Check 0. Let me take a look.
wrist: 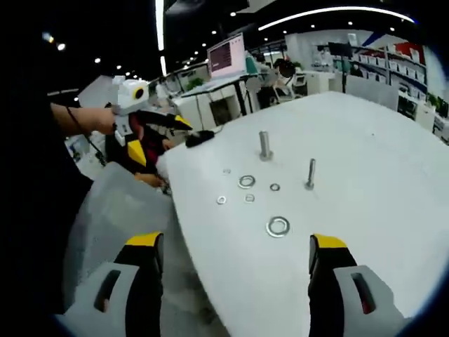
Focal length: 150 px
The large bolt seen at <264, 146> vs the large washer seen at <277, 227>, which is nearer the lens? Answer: For the large bolt seen at <264, 146> versus the large washer seen at <277, 227>, closer to the camera is the large washer.
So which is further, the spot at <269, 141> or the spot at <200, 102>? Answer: Between the spot at <269, 141> and the spot at <200, 102>, the one lying at greater depth is the spot at <200, 102>.
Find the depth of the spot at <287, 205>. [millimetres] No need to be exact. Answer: From the viewpoint of this photo, the spot at <287, 205> is 231 mm away.
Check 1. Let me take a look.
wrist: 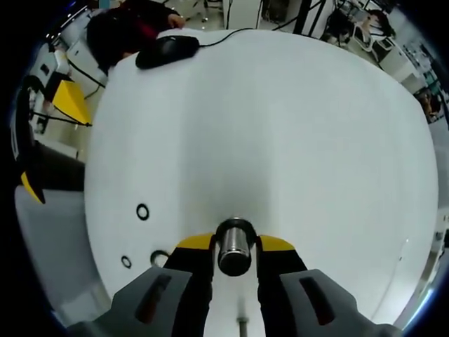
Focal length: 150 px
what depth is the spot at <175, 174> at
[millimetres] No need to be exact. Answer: The spot at <175, 174> is at a depth of 146 mm.
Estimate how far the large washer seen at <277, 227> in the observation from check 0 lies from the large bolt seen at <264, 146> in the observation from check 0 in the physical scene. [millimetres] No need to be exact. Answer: The real-world distance between the large bolt seen at <264, 146> in the observation from check 0 and the large washer seen at <277, 227> in the observation from check 0 is approximately 180 mm.
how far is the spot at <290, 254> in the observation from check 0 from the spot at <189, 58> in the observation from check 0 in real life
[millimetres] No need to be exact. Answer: The direct distance between the spot at <189, 58> in the observation from check 0 and the spot at <290, 254> in the observation from check 0 works out to 4748 mm.
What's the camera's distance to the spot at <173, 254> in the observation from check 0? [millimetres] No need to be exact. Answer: In camera coordinates, the spot at <173, 254> in the observation from check 0 has a depth of 210 mm.
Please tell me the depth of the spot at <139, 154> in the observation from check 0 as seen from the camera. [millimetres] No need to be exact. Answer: The z-distance from the camera to the spot at <139, 154> in the observation from check 0 is 278 mm.
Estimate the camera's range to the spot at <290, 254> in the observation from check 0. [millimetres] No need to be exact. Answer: The picture puts the spot at <290, 254> in the observation from check 0 at a depth of 168 mm.
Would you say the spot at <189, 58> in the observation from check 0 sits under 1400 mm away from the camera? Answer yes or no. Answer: no
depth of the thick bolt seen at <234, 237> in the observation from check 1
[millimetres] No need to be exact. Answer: Relative to the camera, the thick bolt seen at <234, 237> in the observation from check 1 sits at a depth of 96 mm.
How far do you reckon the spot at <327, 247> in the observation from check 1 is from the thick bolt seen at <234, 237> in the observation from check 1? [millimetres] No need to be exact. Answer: In the real scene, the spot at <327, 247> in the observation from check 1 and the thick bolt seen at <234, 237> in the observation from check 1 are separated by 119 mm, point to point.
